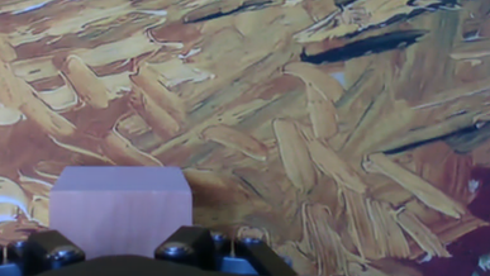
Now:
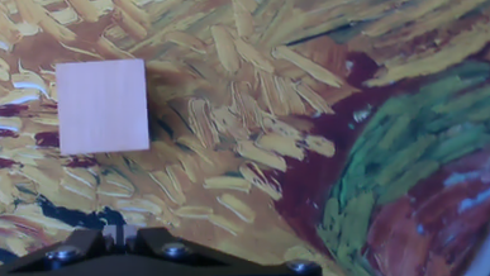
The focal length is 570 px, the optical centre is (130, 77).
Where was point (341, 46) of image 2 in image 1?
[462, 157]
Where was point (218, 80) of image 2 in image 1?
[282, 201]
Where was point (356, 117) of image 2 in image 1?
[482, 263]
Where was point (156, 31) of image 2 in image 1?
[192, 124]
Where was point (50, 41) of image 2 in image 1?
[35, 134]
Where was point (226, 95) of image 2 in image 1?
[293, 225]
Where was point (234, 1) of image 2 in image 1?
[309, 85]
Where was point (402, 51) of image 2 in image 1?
out of view
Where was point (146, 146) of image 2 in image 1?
out of view
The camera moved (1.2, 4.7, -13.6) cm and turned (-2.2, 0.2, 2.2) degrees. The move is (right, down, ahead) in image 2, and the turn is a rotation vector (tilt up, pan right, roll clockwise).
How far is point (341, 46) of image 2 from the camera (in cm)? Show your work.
Match in image 1: (462, 157)
Lens distortion: small
Corrected for the turn = (462, 157) rotated by (2.2, -0.2, -2.2) degrees = (460, 122)
Shift in x = 460 - 341 = 119 px
Pixels from centre = 460 - 130 = 330 px
Depth = (focal length * move right - pixels from centre * move ahead) / shift = (570 * 1.2 - 330 * (-13.6)) / 119 = (684 - (-4488)) / 119 = 5172 / 119 = 43.5 cm
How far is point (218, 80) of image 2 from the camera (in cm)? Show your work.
Match in image 1: (282, 201)
Lens distortion: small
Corrected for the turn = (282, 201) rotated by (2.2, -0.2, -2.2) degrees = (283, 172)
Shift in y = 172 - 80 = 92 px
Pixels from centre = 172 - 77 = 95 px
Depth = (focal length * move down - pixels from centre * move ahead) / shift = (570 * 4.7 - 95 * (-13.6)) / 92 = (2679 - (-1292)) / 92 = 3971 / 92 = 43.2 cm
